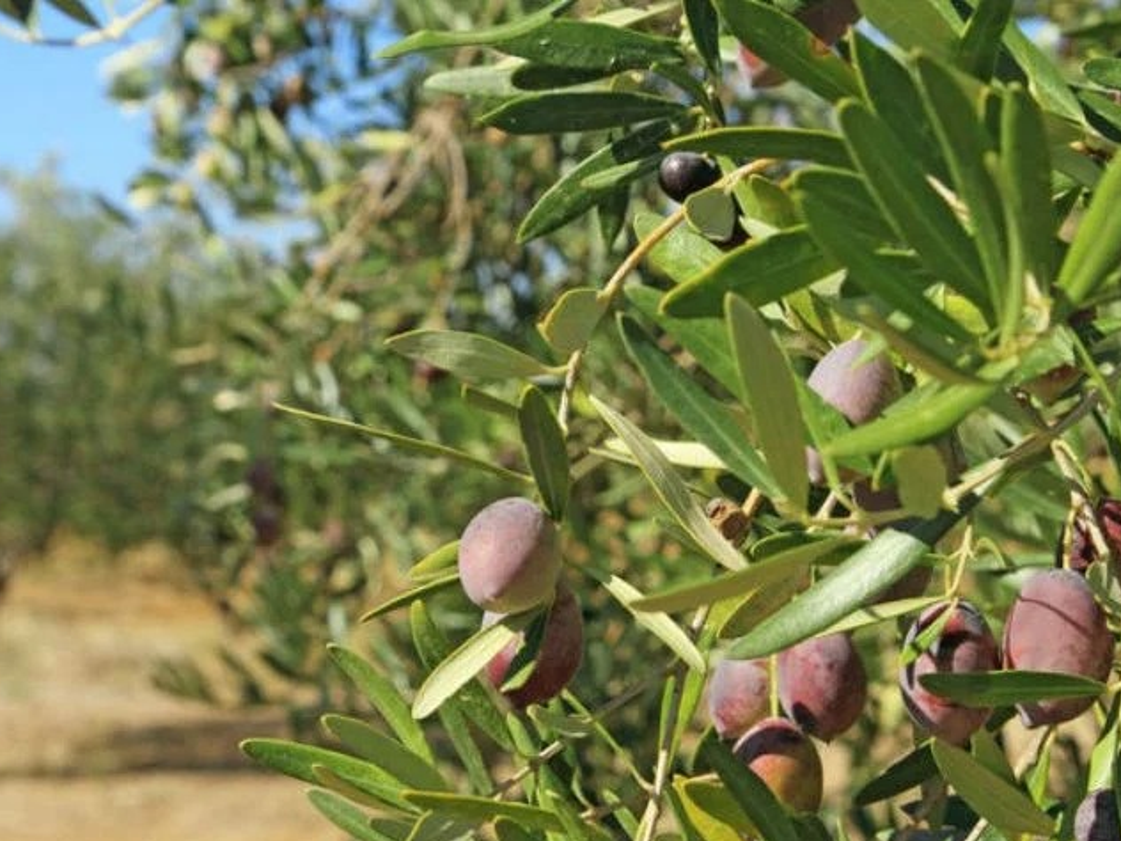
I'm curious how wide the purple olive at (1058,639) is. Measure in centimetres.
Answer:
roughly 1.7 cm
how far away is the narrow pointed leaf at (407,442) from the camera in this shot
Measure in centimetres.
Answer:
roughly 45.4 cm
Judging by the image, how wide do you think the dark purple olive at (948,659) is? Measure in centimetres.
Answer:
roughly 1.5 cm
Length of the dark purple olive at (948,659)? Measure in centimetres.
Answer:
roughly 2.3 cm
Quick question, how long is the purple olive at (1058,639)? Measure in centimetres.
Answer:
roughly 2.4 cm
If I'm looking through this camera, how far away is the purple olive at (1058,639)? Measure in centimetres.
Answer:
roughly 45.8 cm
